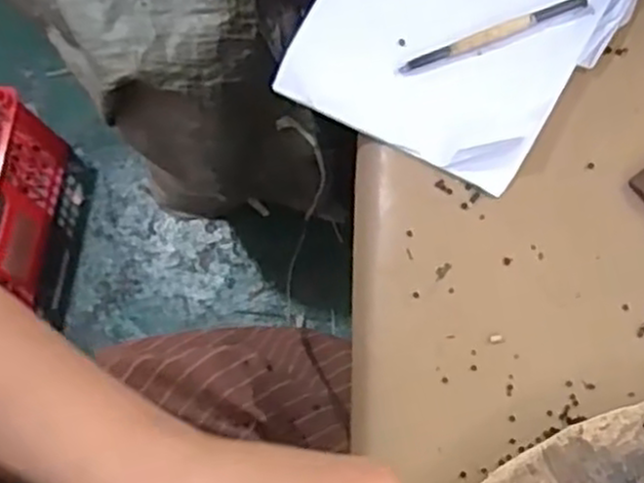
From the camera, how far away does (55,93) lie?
1353 mm

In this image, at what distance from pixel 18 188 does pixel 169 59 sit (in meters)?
0.490

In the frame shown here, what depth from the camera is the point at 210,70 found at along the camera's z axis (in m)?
0.837

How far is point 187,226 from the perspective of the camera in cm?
118.6

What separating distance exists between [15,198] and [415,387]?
1.001 metres

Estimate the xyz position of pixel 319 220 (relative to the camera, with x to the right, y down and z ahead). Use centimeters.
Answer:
(0.3, -2.5, 110.2)

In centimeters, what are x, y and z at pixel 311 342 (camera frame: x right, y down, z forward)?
(-0.5, 6.3, 46.6)

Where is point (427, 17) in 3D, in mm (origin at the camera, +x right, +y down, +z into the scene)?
(55, -108, 391)

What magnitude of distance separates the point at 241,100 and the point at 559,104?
53.9 centimetres

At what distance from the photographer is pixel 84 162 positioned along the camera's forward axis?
50.03 inches

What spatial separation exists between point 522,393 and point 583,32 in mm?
181

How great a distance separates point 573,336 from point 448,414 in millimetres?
68

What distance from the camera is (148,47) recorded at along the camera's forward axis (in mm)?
825

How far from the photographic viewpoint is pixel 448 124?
367 millimetres

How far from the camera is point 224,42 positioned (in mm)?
831

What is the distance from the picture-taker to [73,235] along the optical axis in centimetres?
124.1

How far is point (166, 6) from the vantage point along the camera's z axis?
83.9cm
